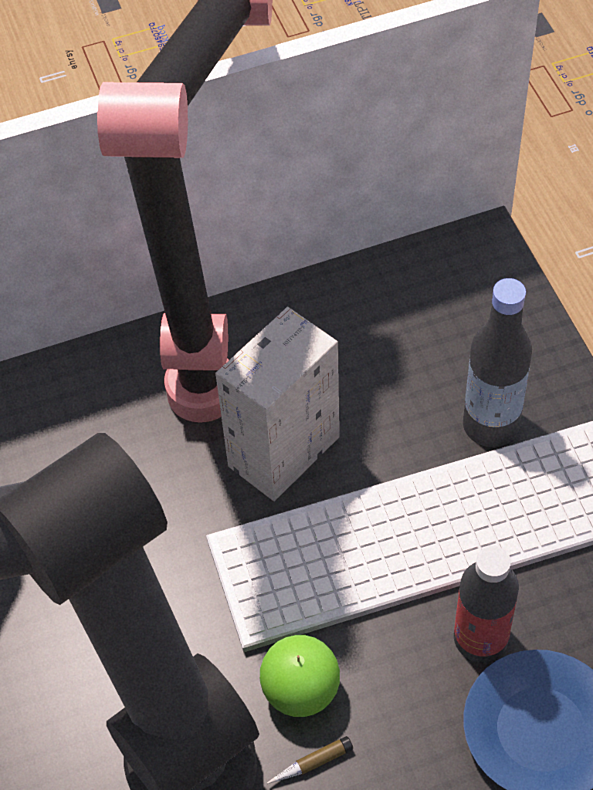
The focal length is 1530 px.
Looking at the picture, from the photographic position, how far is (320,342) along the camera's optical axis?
1.470 m

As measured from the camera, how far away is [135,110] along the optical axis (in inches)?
46.39

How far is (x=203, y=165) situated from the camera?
1.549 meters

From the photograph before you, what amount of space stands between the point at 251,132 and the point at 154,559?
442mm

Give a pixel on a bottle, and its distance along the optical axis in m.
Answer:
[498, 369], 1.488 m

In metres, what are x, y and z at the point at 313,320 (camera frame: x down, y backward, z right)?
(-0.083, -1.703, 0.019)

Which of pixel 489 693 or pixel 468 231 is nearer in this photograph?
pixel 489 693

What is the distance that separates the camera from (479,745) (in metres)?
1.411

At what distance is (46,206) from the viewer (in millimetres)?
1516

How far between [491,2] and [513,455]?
0.457 metres

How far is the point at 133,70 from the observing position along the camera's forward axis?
3.020 metres

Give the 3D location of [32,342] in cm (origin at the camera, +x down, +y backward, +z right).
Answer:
(-5.8, -167.9, -29.1)

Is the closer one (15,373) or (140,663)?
(140,663)

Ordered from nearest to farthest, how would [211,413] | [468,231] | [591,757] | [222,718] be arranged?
1. [222,718]
2. [591,757]
3. [211,413]
4. [468,231]

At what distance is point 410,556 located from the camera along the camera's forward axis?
4.981 feet

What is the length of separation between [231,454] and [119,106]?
48.9cm

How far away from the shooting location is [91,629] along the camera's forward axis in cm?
120.7

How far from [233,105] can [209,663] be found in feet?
1.785

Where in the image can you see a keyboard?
(405,537)
